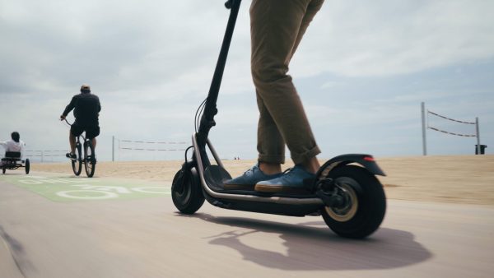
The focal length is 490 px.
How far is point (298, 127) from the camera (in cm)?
188.1
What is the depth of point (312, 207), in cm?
177.3
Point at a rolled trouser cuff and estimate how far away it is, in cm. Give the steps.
Pixel: (305, 155)
Endpoints: (292, 159), (319, 150)
Apparent span = sqrt((319 - 292)^2 + (159 - 150)^2) = 28 px
Actual span: about 11.1 cm
Distance from the camera = focal length * actual span / apparent span = 490 * 11.1 / 28 = 194.2 cm
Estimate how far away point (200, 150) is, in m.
2.391
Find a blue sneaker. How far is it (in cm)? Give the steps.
Pixel: (286, 182)
Endpoints: (254, 189), (314, 174)
Apparent span = sqrt((314 - 254)^2 + (189 - 174)^2) = 62 px
Actual span: about 23.7 cm
Distance from the camera = focal length * actual span / apparent span = 490 * 23.7 / 62 = 187.3 cm
